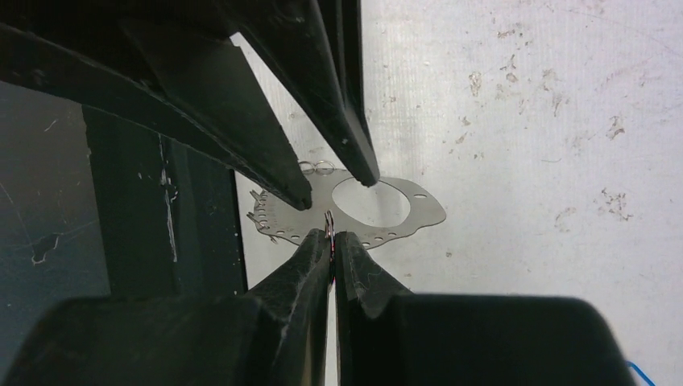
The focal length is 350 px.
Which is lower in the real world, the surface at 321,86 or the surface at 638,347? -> The surface at 638,347.
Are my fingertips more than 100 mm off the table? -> Yep.
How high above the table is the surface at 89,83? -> 237 mm.
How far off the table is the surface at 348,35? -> 191 mm.
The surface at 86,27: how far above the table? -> 244 mm.
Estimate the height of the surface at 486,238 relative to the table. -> 0 mm.
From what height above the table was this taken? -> 324 mm.
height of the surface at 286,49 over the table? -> 232 mm.
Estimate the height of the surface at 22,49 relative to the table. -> 249 mm.
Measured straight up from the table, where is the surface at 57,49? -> 246 mm.
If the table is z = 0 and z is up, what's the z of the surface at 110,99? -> 231 mm.
